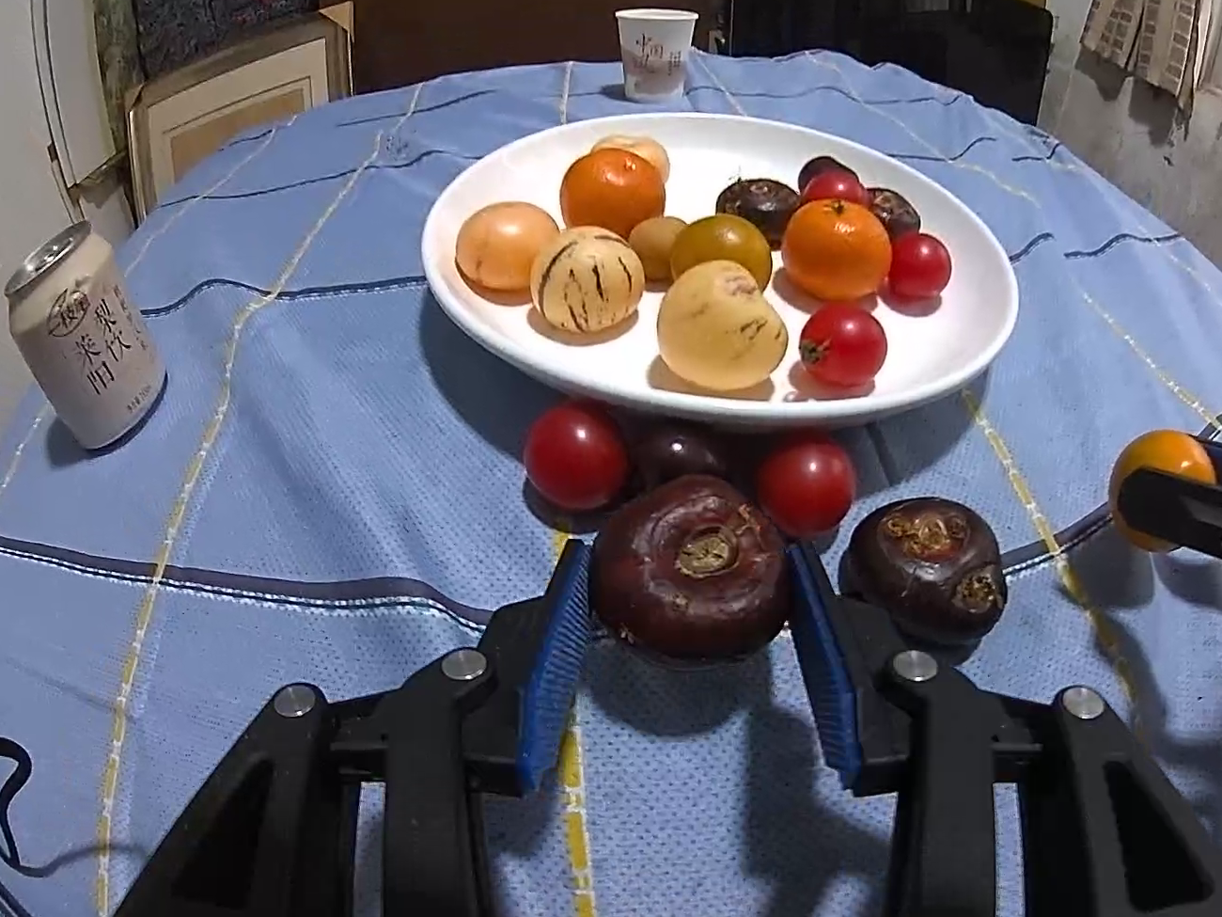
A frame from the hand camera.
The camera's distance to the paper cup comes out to 0.428 m.
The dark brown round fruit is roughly 0.038 m across.
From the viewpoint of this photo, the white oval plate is 0.180 m away.
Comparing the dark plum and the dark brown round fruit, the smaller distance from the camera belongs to the dark brown round fruit.
